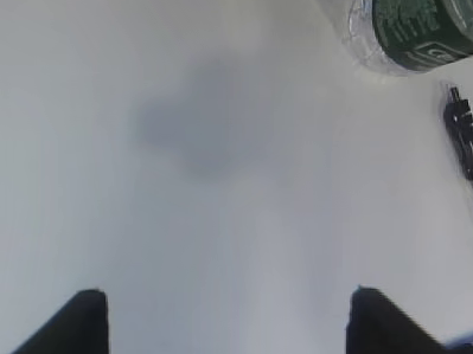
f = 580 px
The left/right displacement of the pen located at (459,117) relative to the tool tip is 14.2 cm right.
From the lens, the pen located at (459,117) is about 35.6 cm away.
